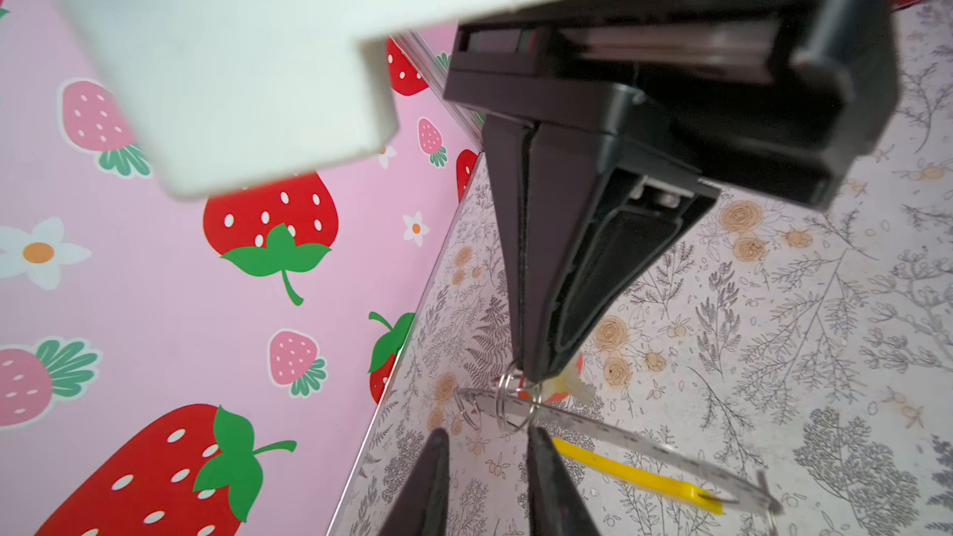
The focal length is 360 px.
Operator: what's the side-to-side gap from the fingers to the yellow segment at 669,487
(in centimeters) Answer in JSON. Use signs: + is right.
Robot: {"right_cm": 14.8}
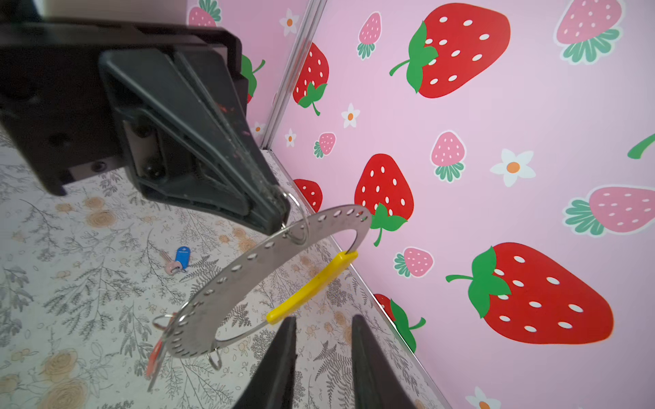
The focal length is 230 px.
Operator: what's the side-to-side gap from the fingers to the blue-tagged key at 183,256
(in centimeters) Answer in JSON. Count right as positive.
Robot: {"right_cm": -26.5}
